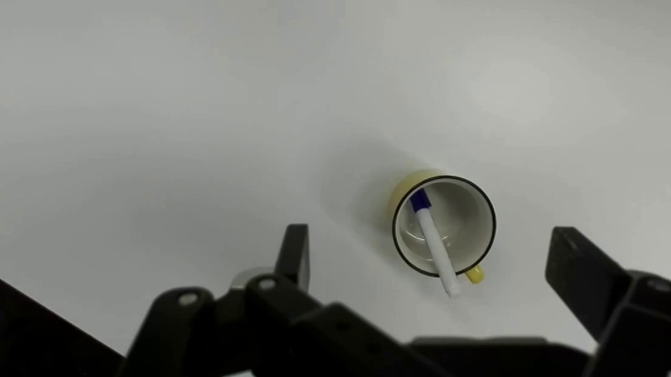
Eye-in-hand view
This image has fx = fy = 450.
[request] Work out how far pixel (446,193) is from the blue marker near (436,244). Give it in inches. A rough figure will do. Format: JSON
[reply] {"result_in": 3}
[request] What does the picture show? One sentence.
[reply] A yellow mug with a dark rim sits on a white surface with a white and blue marker inside it, seen between black gripper fingers.
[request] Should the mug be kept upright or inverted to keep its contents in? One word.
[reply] Upright
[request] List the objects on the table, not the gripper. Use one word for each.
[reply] Mug, marker
